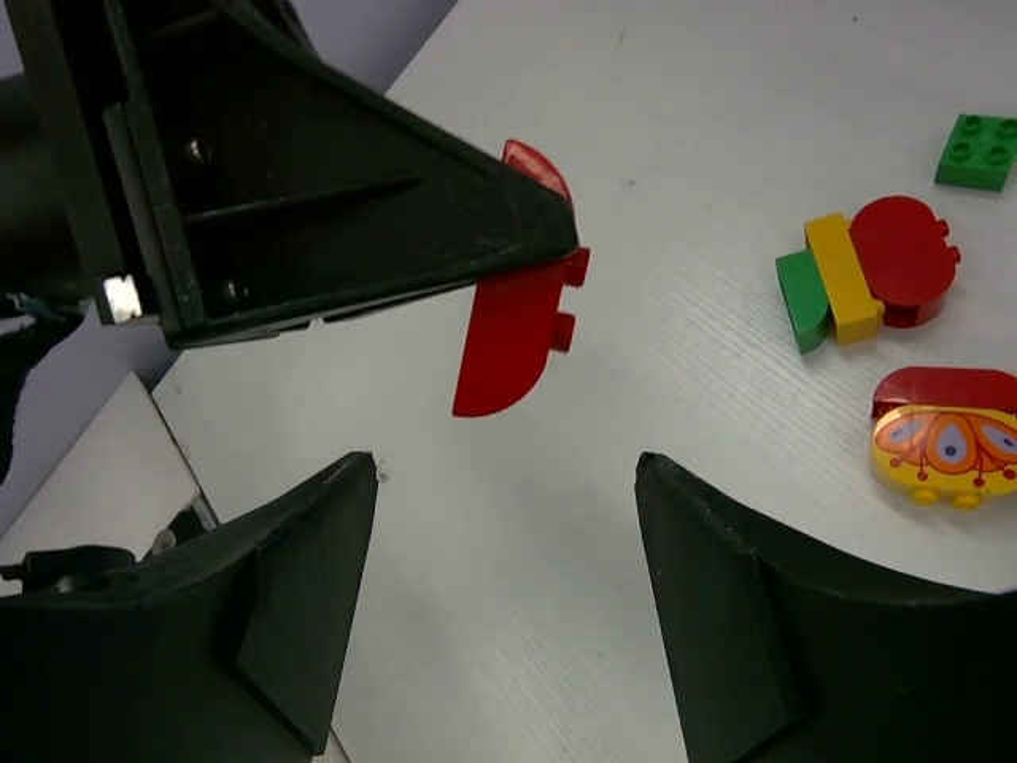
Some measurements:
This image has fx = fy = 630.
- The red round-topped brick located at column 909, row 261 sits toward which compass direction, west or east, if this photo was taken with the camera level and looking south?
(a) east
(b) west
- (b) west
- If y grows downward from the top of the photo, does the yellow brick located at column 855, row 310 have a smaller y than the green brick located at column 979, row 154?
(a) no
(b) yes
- (a) no
